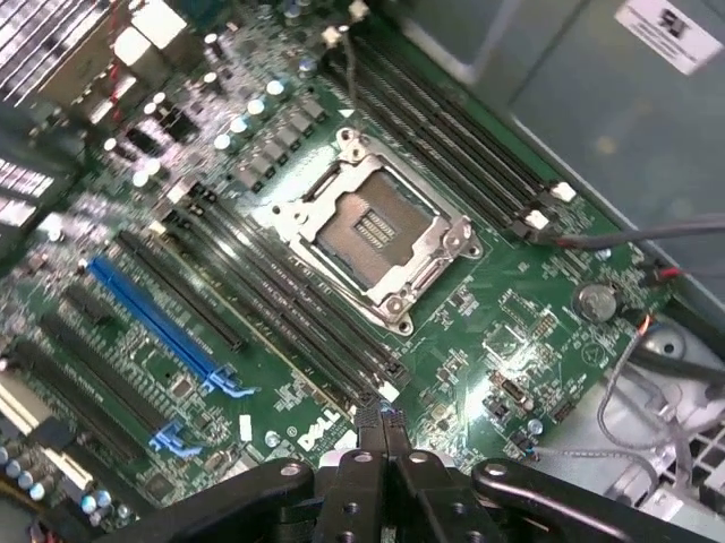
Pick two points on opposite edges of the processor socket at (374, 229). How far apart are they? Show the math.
Real span ≈ 8.1 cm
Endpoints: (318, 180), (432, 280)
Apparent span = √((432 - 318)² + (280 - 180)²) = 152 px
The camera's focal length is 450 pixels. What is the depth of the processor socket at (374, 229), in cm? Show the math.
Depth = focal length × real span / apparent span = 450 × 8.1 / 152 = 24.0 cm
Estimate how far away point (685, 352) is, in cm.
25.4
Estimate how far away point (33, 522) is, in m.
0.22
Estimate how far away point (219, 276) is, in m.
0.24
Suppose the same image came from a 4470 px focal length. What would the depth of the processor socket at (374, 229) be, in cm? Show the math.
Depth = focal length × real span / apparent span = 4470 × 8.1 / 152 = 238.2 cm
